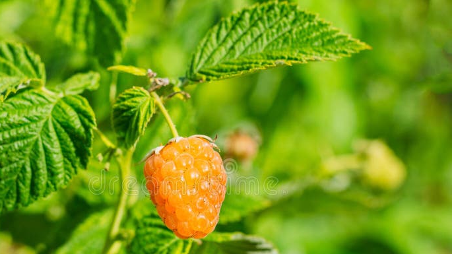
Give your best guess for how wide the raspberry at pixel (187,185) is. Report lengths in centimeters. 1.8 cm
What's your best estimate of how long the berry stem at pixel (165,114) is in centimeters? 1.2 cm
